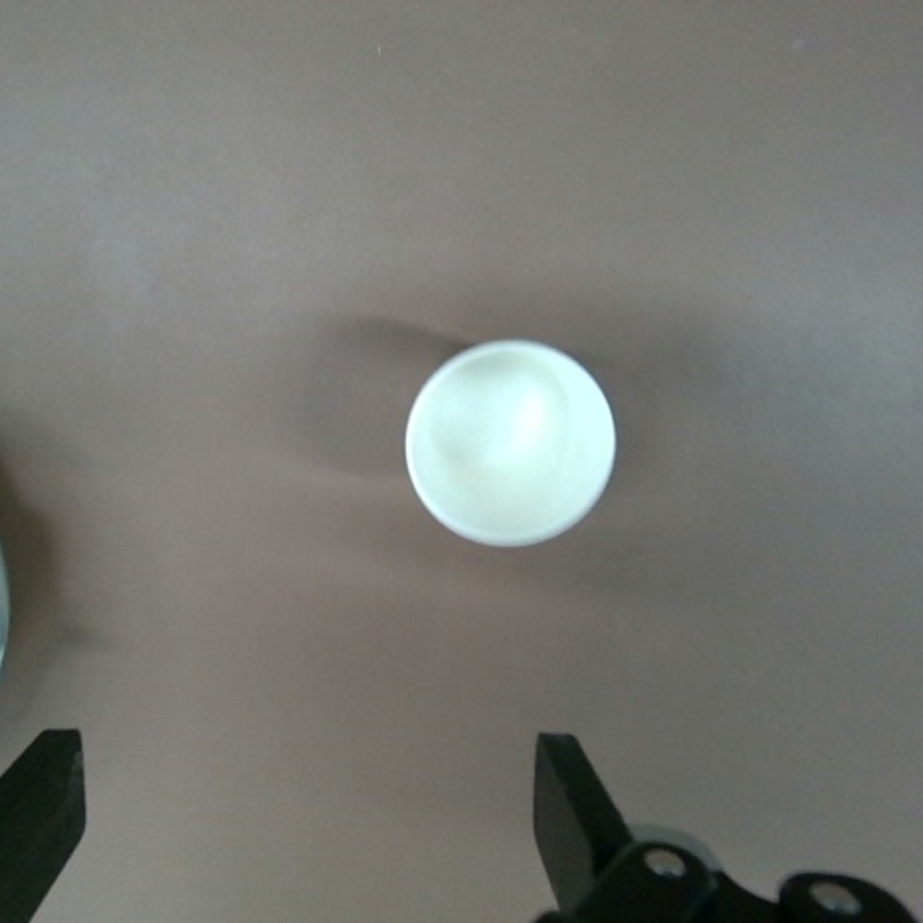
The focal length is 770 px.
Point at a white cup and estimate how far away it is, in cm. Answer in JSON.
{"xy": [541, 474], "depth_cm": 30.3}
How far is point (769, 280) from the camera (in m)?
0.345
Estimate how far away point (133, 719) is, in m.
0.415
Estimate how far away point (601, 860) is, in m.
0.113
